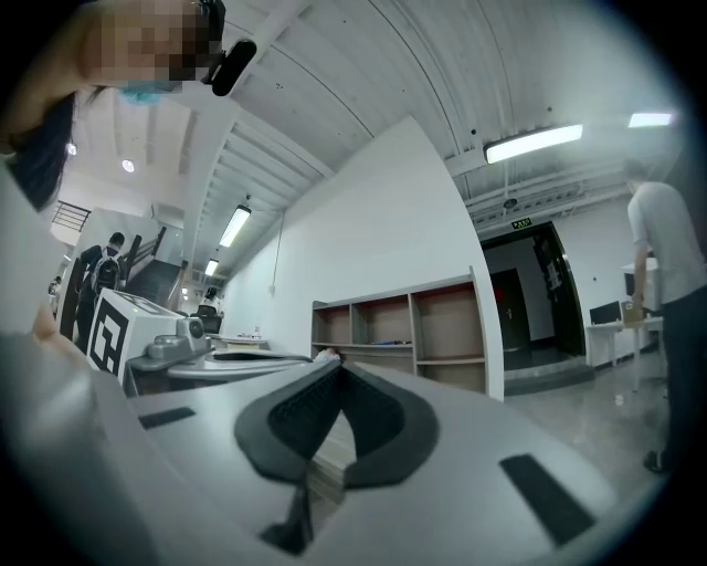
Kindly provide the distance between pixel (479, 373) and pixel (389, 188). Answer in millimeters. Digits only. 1151
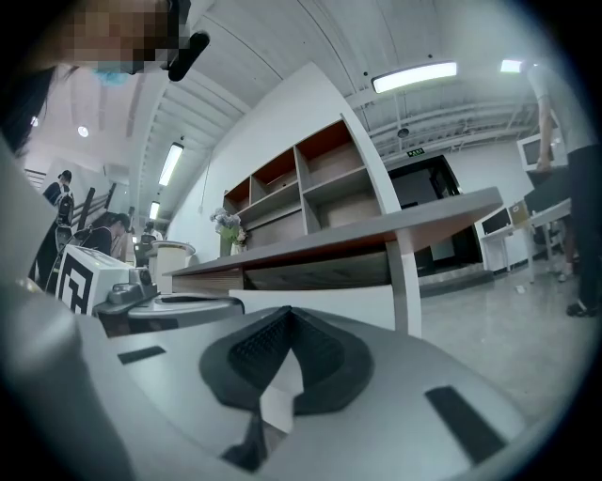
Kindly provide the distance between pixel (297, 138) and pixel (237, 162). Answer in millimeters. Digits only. 735
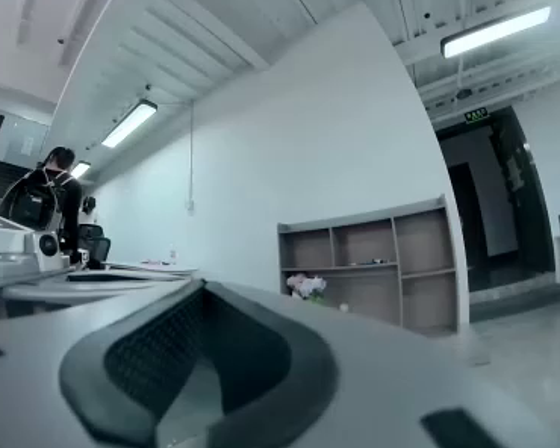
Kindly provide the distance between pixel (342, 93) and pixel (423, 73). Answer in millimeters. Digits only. 1721
